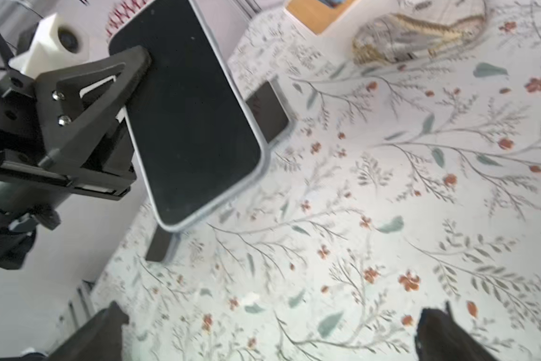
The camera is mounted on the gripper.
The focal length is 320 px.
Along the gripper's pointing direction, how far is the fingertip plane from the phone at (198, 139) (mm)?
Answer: 91
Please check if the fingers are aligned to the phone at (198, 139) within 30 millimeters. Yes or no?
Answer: No
